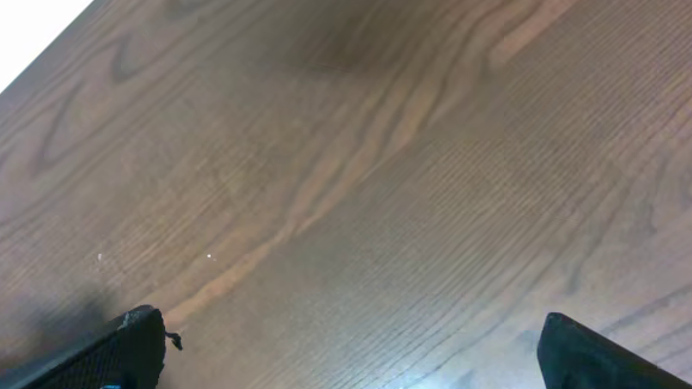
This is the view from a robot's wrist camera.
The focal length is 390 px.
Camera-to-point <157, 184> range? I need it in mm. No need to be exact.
393mm
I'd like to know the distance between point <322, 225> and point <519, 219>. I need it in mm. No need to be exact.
167mm
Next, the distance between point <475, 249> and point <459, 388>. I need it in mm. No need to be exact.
115mm
